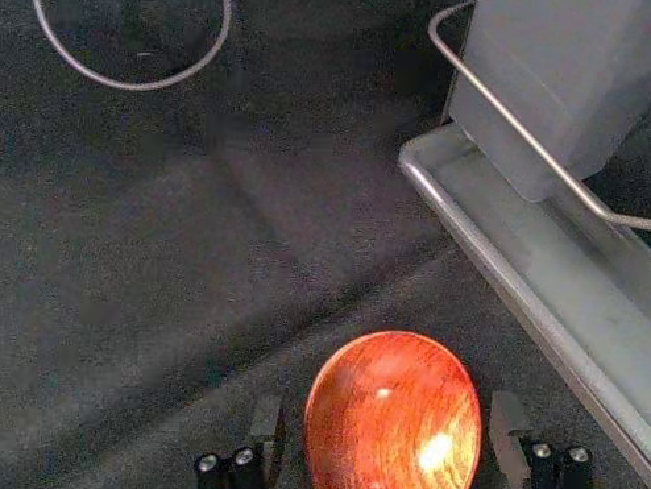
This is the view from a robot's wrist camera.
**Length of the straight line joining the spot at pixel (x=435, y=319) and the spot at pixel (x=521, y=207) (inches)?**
3

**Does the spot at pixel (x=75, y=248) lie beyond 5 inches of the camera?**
yes

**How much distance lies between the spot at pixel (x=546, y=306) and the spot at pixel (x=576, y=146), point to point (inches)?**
3

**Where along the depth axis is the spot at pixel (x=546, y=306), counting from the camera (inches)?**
9

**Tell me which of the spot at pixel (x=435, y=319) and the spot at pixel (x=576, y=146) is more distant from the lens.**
spot at pixel (x=435, y=319)

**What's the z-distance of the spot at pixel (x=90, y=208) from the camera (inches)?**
10

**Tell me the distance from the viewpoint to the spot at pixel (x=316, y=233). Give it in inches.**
10

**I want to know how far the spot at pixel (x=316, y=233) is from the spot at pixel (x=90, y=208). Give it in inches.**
4

